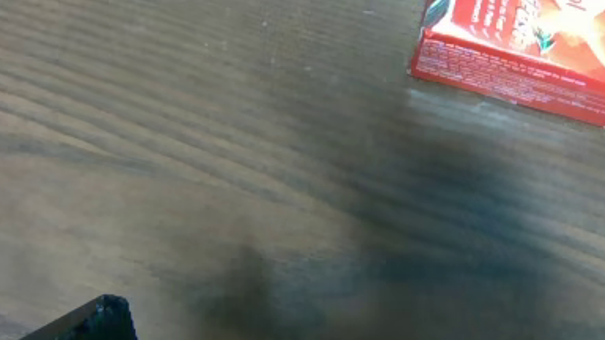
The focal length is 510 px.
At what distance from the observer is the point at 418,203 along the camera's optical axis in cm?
19.3

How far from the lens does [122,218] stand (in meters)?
0.197

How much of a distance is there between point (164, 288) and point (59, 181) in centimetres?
6.0

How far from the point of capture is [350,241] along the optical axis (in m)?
0.189

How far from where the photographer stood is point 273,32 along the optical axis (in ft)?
0.754

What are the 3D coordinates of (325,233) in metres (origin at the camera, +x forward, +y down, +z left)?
(0.190, 0.023, -0.009)

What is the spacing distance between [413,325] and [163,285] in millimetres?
87

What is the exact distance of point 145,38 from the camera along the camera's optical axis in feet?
0.758

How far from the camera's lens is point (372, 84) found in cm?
21.7

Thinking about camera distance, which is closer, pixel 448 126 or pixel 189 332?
pixel 189 332

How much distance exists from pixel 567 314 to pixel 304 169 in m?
0.109

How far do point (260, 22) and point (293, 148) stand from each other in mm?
66

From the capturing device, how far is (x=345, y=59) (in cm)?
22.3

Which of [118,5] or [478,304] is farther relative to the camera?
[118,5]

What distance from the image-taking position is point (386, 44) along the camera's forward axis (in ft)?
0.738

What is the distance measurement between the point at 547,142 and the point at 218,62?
14.4cm

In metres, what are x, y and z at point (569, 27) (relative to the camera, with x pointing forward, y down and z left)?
(0.187, -0.056, -0.105)

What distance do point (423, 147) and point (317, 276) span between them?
0.066 m

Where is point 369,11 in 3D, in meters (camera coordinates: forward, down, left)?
(0.234, -0.074, -0.032)

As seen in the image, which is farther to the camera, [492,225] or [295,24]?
[295,24]

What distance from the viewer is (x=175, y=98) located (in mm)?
217

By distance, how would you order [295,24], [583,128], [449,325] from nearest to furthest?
1. [449,325]
2. [583,128]
3. [295,24]

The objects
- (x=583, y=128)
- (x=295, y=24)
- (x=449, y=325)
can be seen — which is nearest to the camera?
(x=449, y=325)
